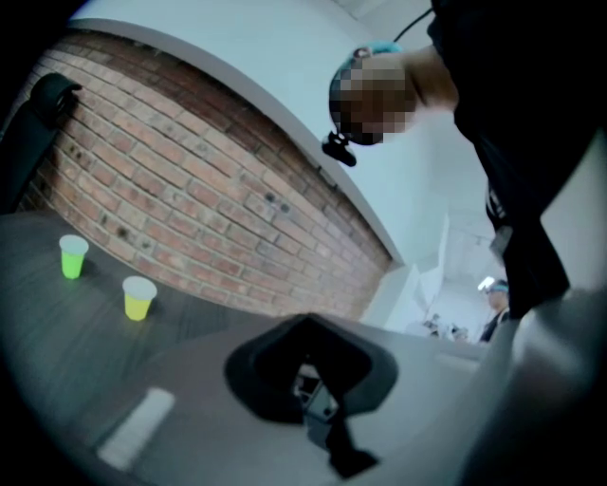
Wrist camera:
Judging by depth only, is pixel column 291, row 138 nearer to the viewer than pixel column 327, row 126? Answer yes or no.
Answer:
No
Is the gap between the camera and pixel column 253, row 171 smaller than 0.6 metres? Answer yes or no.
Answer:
Yes
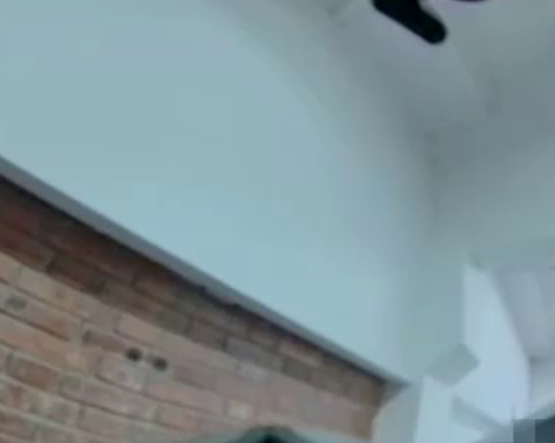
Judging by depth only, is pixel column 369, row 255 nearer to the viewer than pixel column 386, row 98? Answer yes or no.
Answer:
Yes
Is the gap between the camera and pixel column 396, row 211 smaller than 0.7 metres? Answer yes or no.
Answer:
No
